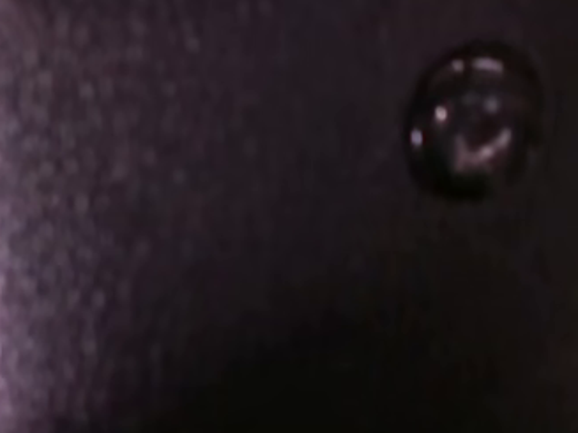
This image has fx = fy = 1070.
| camera depth of pixel 43,106 | 2.7 inches |
| the case near 230,204 range from camera | 2.8 inches |
| range to pixel 384,258 | 2.9 inches |
| pixel 184,76 distance from viewpoint | 2.7 inches |
| pixel 204,68 distance to camera | 2.7 inches |
